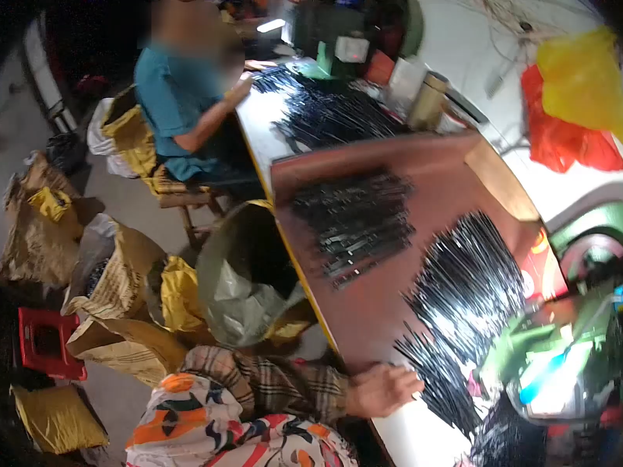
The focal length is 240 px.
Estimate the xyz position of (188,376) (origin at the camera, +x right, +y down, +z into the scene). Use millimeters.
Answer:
(-137, 155, 202)

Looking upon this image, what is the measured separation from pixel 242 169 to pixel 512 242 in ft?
2.916

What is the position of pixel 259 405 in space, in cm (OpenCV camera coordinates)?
(-7.4, 23.8, 26.3)

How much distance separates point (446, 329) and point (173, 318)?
0.560 meters

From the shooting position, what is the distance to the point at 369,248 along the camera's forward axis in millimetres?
423

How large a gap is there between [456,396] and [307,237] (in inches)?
16.22

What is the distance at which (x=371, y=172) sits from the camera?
17.38 inches

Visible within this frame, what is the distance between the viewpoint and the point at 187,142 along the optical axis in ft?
1.957

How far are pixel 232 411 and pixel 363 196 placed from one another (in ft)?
1.315

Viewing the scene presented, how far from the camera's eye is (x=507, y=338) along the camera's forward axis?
0.336 m

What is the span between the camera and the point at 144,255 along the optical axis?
0.692m

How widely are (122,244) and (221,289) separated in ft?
1.380

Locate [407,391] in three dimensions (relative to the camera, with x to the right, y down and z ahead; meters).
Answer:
(0.140, 0.228, 0.271)

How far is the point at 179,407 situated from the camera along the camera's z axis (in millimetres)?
136

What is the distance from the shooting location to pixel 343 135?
51.2 centimetres

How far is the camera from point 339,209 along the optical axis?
0.420 m

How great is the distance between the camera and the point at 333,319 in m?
0.376

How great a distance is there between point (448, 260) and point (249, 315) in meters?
0.446
